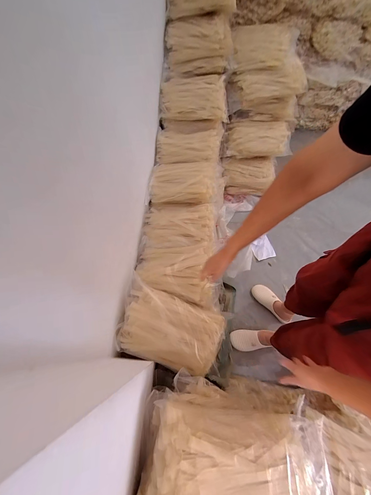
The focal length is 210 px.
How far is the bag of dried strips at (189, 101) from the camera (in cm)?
116.4
